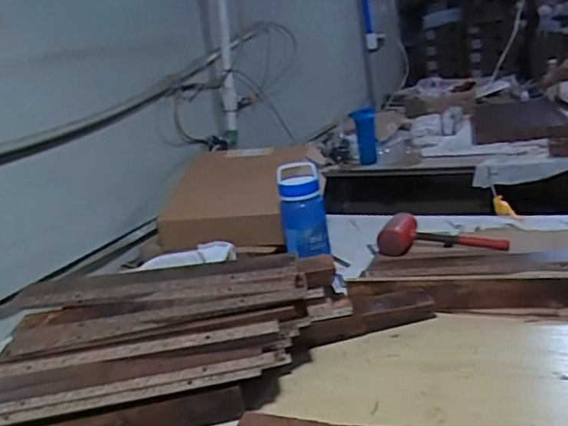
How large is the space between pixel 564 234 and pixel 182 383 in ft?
3.36

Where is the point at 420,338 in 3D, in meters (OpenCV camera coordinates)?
(0.252, 0.230, 0.999)

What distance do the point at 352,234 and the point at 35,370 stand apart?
1056 millimetres

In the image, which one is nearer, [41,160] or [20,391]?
[20,391]

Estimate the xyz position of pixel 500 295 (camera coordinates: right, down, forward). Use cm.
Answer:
(41.4, 15.9, 103.4)

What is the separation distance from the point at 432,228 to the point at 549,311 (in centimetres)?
54.1

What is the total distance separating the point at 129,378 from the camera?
0.83 metres

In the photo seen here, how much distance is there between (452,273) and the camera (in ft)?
3.55

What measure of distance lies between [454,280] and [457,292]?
2.3 centimetres

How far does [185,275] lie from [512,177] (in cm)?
154.4

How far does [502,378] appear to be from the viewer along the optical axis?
82.6 centimetres

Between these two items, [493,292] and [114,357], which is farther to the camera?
[493,292]

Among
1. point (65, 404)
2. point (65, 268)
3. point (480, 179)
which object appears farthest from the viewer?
point (480, 179)

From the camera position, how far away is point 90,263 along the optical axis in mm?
1606

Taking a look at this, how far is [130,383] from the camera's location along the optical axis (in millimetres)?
825

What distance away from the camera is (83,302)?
3.087ft

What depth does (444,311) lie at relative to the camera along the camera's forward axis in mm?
1060

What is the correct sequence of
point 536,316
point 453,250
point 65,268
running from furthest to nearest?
point 65,268, point 453,250, point 536,316

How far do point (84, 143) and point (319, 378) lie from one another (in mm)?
997

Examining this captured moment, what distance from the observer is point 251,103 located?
2.41m

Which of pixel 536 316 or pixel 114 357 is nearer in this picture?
pixel 114 357

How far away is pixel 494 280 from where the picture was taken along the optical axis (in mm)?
1042

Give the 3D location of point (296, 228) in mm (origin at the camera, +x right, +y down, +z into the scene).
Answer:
(31, 38, 1332)
